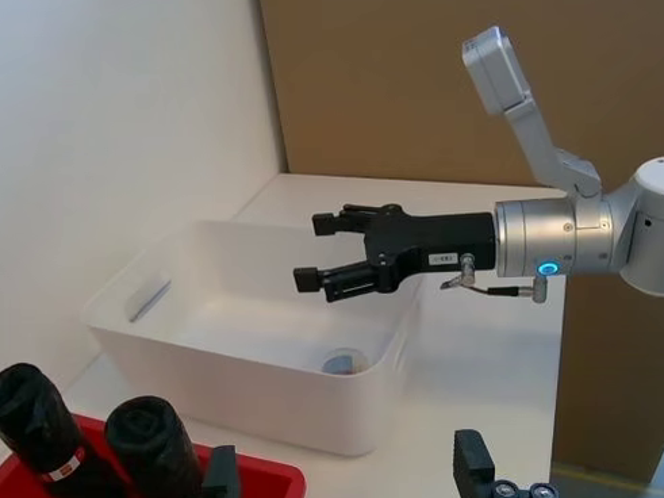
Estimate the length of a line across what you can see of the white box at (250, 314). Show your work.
Physical size: about 21.7 cm
Edge pixels: (226, 426), (269, 226)
Apparent size = sqrt((269 - 226)^2 + (426 - 226)^2) = 205 px
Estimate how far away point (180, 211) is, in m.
0.733
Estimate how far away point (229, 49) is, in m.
0.785
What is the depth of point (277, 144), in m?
0.960
